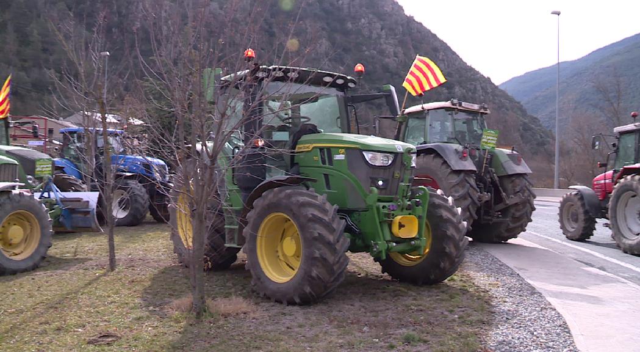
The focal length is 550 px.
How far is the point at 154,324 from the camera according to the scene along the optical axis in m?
4.93

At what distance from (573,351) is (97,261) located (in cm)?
667

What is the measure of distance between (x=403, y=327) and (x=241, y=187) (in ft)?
9.46

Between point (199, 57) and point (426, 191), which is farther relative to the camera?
point (426, 191)

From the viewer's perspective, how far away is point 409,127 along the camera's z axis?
11.6 meters

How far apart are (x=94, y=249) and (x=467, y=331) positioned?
279 inches

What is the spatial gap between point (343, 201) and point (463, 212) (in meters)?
3.96

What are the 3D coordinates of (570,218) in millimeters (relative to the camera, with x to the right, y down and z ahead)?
(5503, 931, 12016)

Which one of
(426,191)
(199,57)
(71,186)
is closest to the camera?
(199,57)

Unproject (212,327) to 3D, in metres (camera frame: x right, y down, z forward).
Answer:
(-0.96, 1.34, 4.85)

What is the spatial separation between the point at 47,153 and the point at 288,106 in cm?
1129

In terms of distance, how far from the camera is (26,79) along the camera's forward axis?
4544 centimetres

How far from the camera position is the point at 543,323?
4.99 m

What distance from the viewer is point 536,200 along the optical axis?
2538cm

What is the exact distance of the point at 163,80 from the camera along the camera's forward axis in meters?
5.25

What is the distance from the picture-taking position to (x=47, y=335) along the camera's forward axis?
15.3 ft

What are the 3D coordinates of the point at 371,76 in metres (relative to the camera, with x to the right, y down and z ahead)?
(4.98, -9.63, 53.16)

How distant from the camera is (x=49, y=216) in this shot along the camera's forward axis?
915 centimetres

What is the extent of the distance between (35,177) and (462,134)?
8578 mm

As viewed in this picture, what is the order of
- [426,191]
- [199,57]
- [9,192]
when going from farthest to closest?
1. [9,192]
2. [426,191]
3. [199,57]

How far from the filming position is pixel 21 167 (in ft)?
33.4

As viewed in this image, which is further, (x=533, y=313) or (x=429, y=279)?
(x=429, y=279)

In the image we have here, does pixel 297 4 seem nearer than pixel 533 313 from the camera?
No
